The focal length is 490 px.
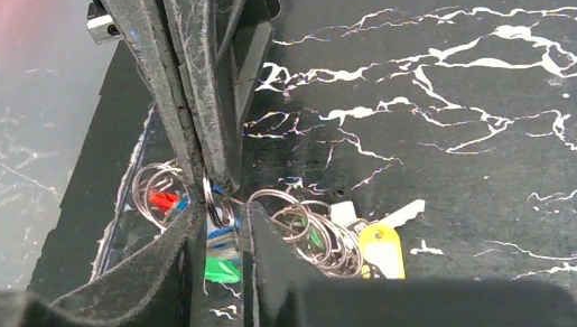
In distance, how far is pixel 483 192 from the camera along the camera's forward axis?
27.8 cm

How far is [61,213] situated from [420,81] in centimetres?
27.3

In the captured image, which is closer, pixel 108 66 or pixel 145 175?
pixel 145 175

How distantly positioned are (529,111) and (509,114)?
1.1 centimetres

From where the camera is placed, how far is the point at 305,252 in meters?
0.280

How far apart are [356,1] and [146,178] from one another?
209mm

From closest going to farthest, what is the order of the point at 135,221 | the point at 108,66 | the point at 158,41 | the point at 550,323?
the point at 550,323
the point at 158,41
the point at 135,221
the point at 108,66

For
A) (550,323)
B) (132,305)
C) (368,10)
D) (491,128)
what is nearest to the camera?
(550,323)

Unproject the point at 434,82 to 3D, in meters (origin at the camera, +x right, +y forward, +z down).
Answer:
(0.093, 0.323, -0.053)

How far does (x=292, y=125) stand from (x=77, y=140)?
182 mm

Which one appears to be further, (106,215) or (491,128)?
(106,215)

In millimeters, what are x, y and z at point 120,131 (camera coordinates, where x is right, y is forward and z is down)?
(-134, 376, -25)

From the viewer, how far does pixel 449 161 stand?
0.292m

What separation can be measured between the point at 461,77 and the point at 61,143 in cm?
30.8

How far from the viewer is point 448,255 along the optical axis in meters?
0.266

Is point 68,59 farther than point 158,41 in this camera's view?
Yes

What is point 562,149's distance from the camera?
10.98 inches

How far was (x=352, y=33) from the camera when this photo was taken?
36.4 cm

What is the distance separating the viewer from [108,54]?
0.430 m

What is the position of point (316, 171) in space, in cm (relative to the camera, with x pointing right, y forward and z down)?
(1.7, 31.2, 0.5)

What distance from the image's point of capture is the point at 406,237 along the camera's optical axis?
0.276m

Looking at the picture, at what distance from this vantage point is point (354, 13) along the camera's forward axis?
0.372 meters

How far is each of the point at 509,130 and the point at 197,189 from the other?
0.219 m
